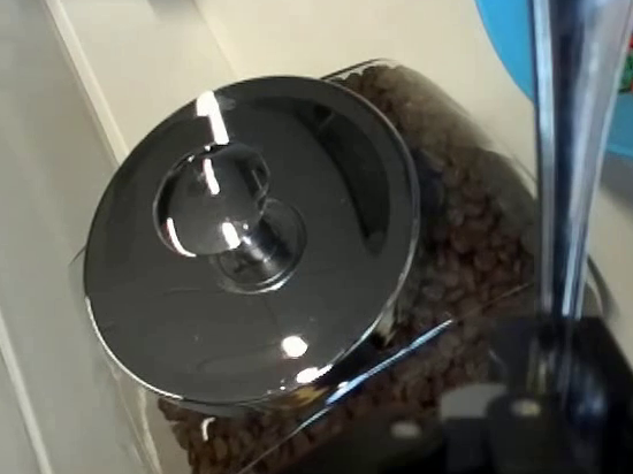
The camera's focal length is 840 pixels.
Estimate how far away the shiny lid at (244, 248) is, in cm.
29.5
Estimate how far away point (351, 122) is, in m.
0.302
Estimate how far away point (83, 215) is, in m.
0.523
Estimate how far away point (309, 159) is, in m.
0.303
